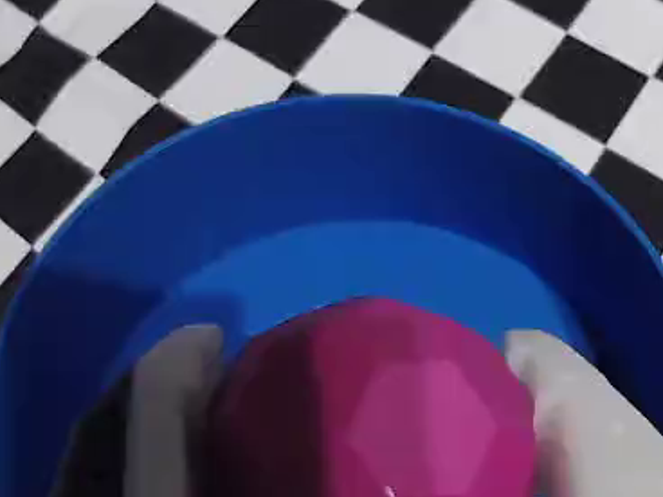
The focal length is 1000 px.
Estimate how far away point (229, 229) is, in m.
0.176
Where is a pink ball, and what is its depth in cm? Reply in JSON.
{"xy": [372, 433], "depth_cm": 8.7}
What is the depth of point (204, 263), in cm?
17.9
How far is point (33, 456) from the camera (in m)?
0.136
